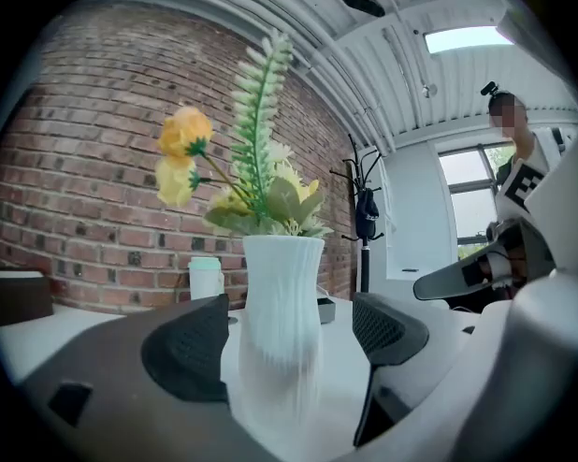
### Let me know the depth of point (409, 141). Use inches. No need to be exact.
66in

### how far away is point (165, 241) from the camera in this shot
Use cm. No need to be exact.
35cm

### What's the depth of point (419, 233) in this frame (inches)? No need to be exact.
62in

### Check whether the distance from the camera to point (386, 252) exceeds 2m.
nope

